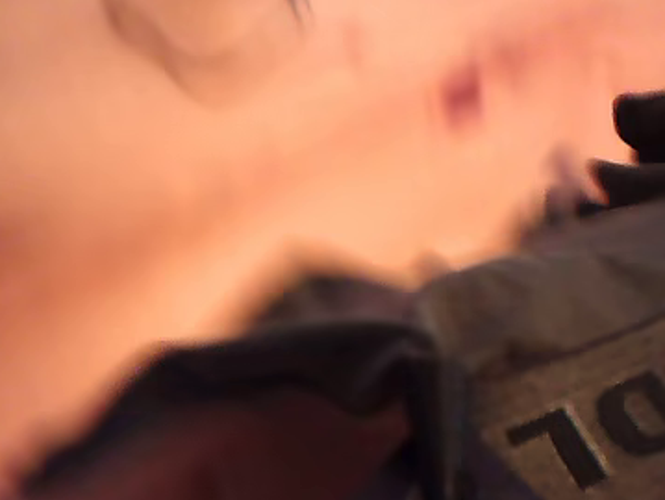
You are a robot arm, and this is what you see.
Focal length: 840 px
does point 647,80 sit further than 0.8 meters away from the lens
no

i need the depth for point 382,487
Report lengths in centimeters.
around 10.7 centimeters

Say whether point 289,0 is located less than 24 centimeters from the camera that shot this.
no

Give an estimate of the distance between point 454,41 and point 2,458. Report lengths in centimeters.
around 35.5 centimeters

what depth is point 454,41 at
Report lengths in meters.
around 0.542 meters

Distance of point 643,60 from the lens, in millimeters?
around 559 millimeters

